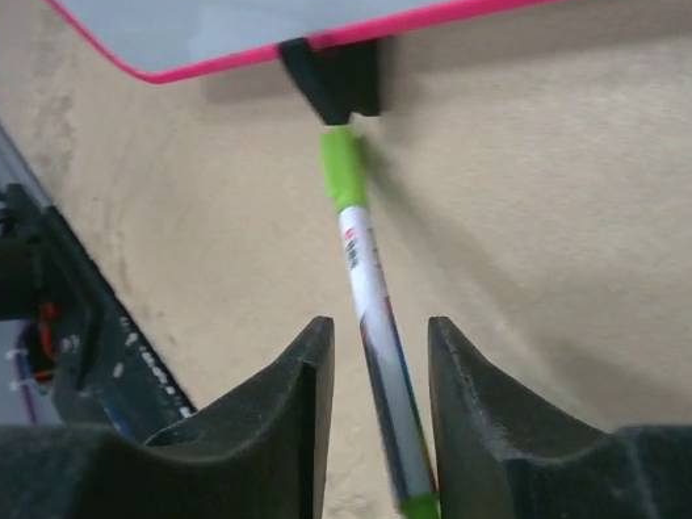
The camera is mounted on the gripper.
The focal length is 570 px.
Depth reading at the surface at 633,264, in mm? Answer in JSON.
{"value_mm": 144}
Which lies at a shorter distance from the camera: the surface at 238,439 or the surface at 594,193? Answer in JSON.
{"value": "surface at 238,439"}
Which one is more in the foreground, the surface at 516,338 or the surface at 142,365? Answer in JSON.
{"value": "surface at 516,338"}
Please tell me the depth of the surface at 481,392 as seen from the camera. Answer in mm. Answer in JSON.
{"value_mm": 91}
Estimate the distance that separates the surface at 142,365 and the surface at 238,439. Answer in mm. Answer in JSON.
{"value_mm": 303}
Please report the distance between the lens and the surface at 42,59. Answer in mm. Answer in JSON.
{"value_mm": 463}
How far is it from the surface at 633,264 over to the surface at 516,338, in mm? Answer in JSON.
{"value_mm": 42}
